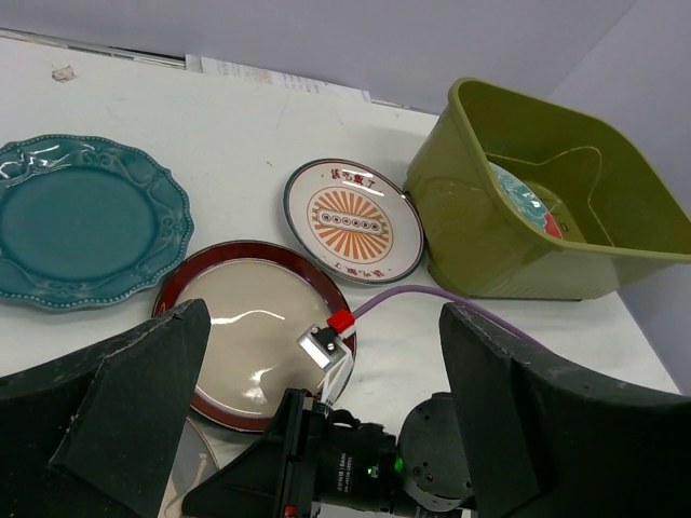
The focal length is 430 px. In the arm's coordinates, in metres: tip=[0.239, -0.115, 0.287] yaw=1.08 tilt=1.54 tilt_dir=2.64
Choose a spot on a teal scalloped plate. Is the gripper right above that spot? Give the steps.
Teal scalloped plate: pixel (97, 223)
Where the gripper would land: (197, 464)
Offset right in the picture ≈ -0.142 m
Offset up in the picture ≈ 0.206 m
Picture right, in the arm's axes = (cos(yaw), sin(yaw)) = (cos(1.08), sin(1.08)) = (0.471, 0.882)
Picture up, in the arm's axes = (-sin(yaw), cos(yaw)) = (-0.882, 0.471)
Move = offset right × picture right + offset up × picture up = -0.142 × (0.471, 0.882) + 0.206 × (-0.882, 0.471) = (-0.249, -0.028) m
Goal = tip + move = (0.239, -0.115) + (-0.249, -0.028) = (-0.010, -0.143) m
Distance to move = √((-0.249)² + (-0.028)²) = 0.251 m
Lined up (within 0.02 m)? 0.251 ≥ 0.02, so no
